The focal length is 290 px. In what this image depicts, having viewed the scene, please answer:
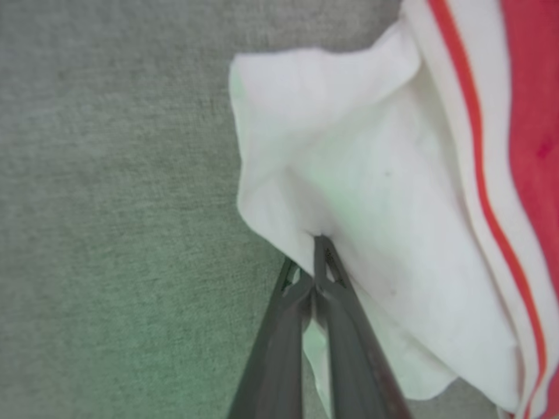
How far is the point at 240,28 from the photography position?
74 millimetres

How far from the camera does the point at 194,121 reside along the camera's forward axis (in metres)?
0.080

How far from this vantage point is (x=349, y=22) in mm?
72

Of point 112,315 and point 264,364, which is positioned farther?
point 112,315

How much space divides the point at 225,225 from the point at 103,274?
1.59 inches

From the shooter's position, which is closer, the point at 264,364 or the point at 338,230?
the point at 264,364

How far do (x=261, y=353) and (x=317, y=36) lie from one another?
0.255 feet

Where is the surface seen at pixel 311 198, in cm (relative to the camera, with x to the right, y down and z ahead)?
(0.9, -0.3, 8.1)

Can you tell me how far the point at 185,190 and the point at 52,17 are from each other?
5.4cm

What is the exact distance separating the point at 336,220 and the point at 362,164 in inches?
0.69

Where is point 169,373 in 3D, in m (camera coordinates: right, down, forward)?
(-0.037, 0.055, 0.102)

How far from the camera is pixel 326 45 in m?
0.074

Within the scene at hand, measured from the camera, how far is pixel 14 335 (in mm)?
98

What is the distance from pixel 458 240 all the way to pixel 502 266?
0.060ft

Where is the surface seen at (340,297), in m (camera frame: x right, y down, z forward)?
(0.015, 0.022, 0.072)

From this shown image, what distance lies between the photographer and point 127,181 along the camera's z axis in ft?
0.280

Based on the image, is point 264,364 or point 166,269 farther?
point 166,269

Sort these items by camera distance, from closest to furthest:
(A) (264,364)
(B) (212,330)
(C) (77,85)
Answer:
(A) (264,364) < (C) (77,85) < (B) (212,330)

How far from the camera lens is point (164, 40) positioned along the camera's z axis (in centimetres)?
7.5

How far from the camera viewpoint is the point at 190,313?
0.097 metres

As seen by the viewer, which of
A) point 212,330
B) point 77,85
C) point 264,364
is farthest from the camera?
point 212,330

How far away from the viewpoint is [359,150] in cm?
7.6
